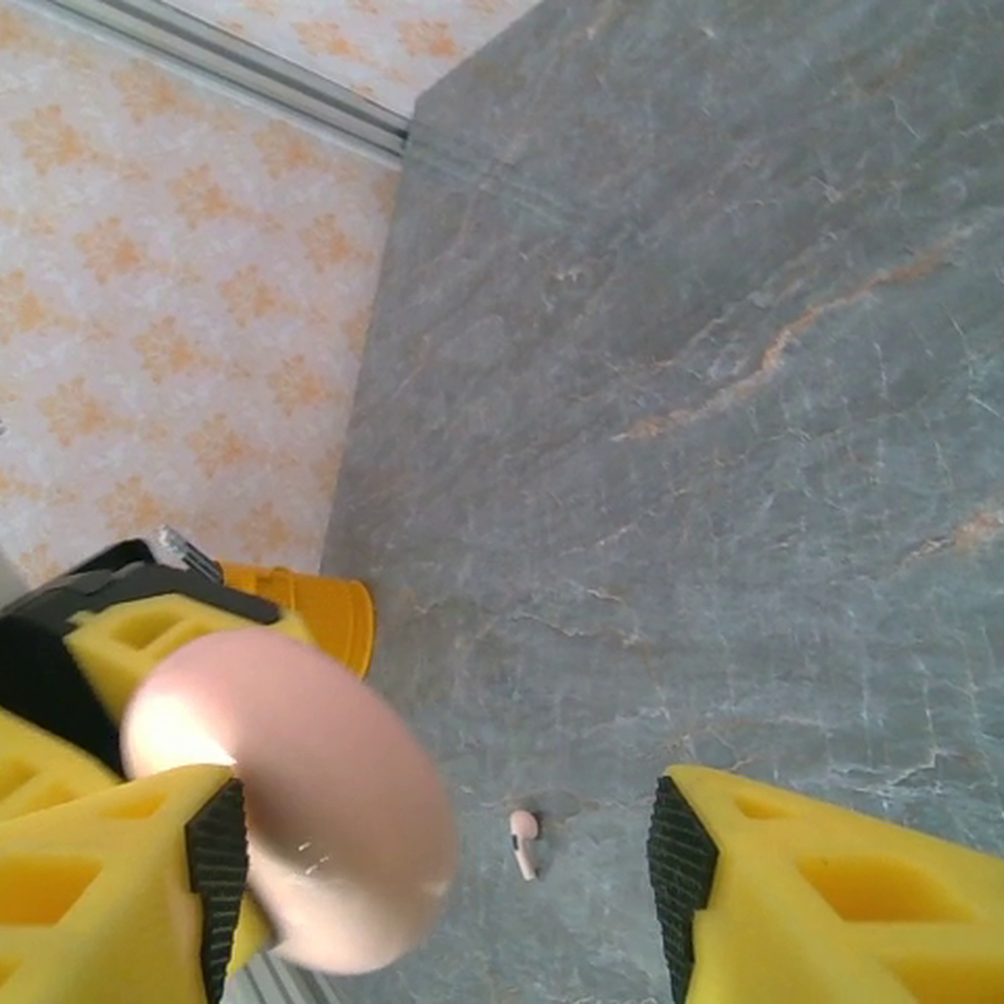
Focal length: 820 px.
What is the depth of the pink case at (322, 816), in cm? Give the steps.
Real size ≈ 4.7 cm
Edge pixels: (182, 647), (422, 937)
Size in pixels = √((422 - 182)² + (937 - 647)²) = 376 px
Distance from the camera = focal length × real size / size in pixels = 820 × 4.7 / 376 = 10.2 cm
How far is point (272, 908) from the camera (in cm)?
10.1
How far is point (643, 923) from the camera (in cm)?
34.3
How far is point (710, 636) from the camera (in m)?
0.342
